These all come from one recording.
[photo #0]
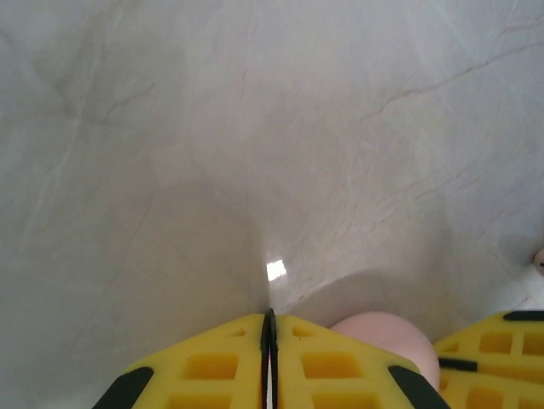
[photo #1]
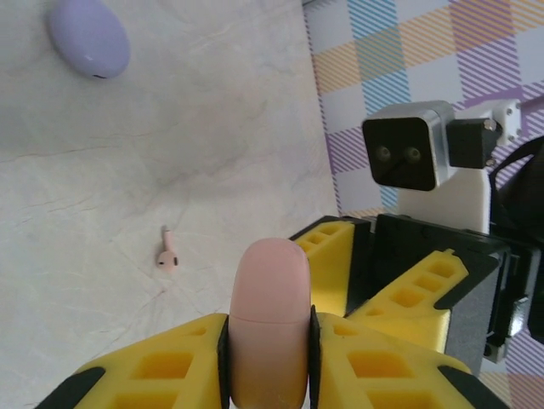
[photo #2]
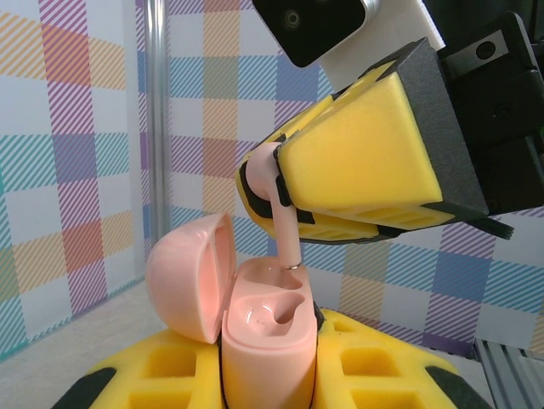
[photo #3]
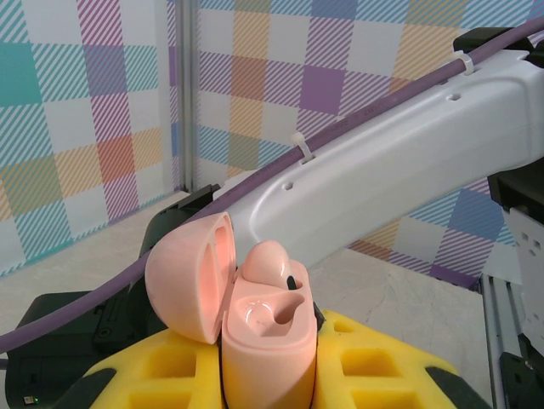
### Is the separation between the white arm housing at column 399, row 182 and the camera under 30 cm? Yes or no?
Yes

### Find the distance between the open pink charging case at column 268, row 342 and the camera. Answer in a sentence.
In camera coordinates, the open pink charging case at column 268, row 342 has a depth of 6.3 cm.

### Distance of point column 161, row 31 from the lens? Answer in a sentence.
Point column 161, row 31 has a depth from the camera of 72.7 cm.

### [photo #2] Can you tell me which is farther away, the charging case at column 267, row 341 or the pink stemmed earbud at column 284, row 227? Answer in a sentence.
Of the two, the charging case at column 267, row 341 and the pink stemmed earbud at column 284, row 227, the farther is the pink stemmed earbud.

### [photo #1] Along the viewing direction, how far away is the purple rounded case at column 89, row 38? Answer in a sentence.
From where the picture was taken, the purple rounded case at column 89, row 38 is about 20.6 cm away.

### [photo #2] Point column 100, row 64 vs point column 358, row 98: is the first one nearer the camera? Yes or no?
No

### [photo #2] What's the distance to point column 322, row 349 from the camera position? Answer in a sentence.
The distance from the camera to point column 322, row 349 comes out to 6.5 cm.

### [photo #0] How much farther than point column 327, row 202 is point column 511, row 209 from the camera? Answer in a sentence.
Along the optical axis, point column 511, row 209 is offset behind point column 327, row 202 by 3.6 cm.

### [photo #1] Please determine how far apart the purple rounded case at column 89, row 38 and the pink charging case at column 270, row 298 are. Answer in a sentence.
distance from the purple rounded case at column 89, row 38 to the pink charging case at column 270, row 298 is roughly 21.2 cm

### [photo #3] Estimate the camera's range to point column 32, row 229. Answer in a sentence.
The camera sees point column 32, row 229 at a depth of 58.5 cm.

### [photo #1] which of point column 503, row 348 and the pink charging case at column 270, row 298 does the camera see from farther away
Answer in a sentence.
Seen from the camera, of point column 503, row 348 and the pink charging case at column 270, row 298 the further one is point column 503, row 348.

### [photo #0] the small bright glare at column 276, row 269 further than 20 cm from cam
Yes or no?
No

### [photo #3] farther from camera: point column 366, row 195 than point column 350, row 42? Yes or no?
No

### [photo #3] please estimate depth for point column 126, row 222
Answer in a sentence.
The distance from the camera to point column 126, row 222 comes out to 71.7 cm.

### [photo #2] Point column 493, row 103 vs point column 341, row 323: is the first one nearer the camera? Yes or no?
No

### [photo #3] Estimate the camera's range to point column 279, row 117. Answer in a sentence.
From the lens, point column 279, row 117 is about 75.7 cm away.

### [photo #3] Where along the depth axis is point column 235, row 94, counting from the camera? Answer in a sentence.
In camera coordinates, point column 235, row 94 has a depth of 78.9 cm.

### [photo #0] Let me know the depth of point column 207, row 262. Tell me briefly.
Point column 207, row 262 is at a depth of 8.1 cm.

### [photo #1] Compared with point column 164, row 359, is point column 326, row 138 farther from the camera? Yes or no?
Yes

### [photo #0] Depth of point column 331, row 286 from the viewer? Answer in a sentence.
Measured from the camera, point column 331, row 286 is 10.0 cm away.

